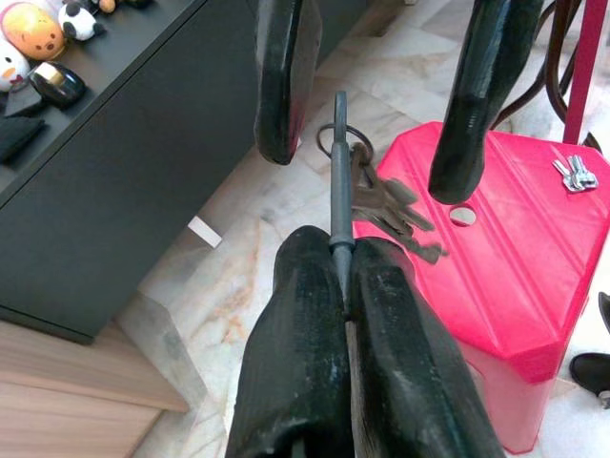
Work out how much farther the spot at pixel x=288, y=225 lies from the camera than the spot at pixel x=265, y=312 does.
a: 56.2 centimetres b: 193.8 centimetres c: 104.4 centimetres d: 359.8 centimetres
c: 104.4 centimetres

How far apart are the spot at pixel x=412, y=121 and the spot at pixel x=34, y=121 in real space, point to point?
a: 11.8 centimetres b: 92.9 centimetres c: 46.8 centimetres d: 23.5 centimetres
b: 92.9 centimetres

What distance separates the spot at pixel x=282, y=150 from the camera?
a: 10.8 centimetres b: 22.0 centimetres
a: 10.8 centimetres

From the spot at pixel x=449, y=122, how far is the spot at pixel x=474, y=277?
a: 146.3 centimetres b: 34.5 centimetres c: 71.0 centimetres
b: 34.5 centimetres

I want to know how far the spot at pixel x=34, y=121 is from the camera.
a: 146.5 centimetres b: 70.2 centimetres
b: 70.2 centimetres

